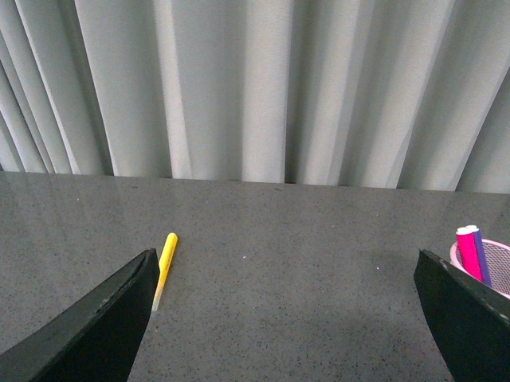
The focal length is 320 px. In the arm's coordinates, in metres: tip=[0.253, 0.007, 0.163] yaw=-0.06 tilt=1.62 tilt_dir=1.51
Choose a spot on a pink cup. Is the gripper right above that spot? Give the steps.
Pink cup: pixel (491, 266)
Where the gripper would land: below the image
Offset right in the image ≈ 0.281 m
Offset up in the image ≈ 0.214 m
Image right, in the arm's axes = (cos(yaw), sin(yaw)) = (cos(-0.06), sin(-0.06)) = (0.998, -0.060)
Image up, in the arm's axes = (-sin(yaw), cos(yaw)) = (0.060, 0.998)
Move = offset right × image right + offset up × image up = 0.281 × (0.998, -0.060) + 0.214 × (0.060, 0.998) = (0.293, 0.197) m
Goal = tip + move = (0.253, 0.007) + (0.293, 0.197) = (0.546, 0.204) m
Length of the move = √(0.293² + 0.197²) = 0.353 m
Lined up (within 0.02 m)? 0.353 ≥ 0.02, so no
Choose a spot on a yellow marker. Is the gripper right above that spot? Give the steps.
Yellow marker: pixel (166, 256)
Where the gripper would land: below the image
Offset right in the image ≈ -0.126 m
Offset up in the image ≈ 0.278 m
Image right, in the arm's axes = (cos(yaw), sin(yaw)) = (cos(-0.06), sin(-0.06)) = (0.998, -0.060)
Image up, in the arm's axes = (-sin(yaw), cos(yaw)) = (0.060, 0.998)
Move = offset right × image right + offset up × image up = -0.126 × (0.998, -0.060) + 0.278 × (0.060, 0.998) = (-0.109, 0.285) m
Goal = tip + move = (0.253, 0.007) + (-0.109, 0.285) = (0.144, 0.292) m
Length of the move = √((-0.109)² + 0.285²) = 0.305 m
Lined up (within 0.02 m)? 0.305 ≥ 0.02, so no
